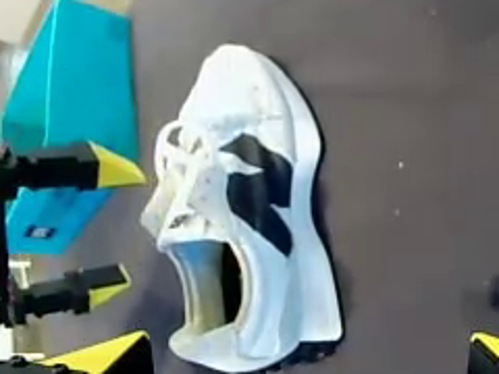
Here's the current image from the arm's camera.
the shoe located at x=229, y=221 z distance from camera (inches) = 11.5
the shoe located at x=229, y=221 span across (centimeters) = 13.5
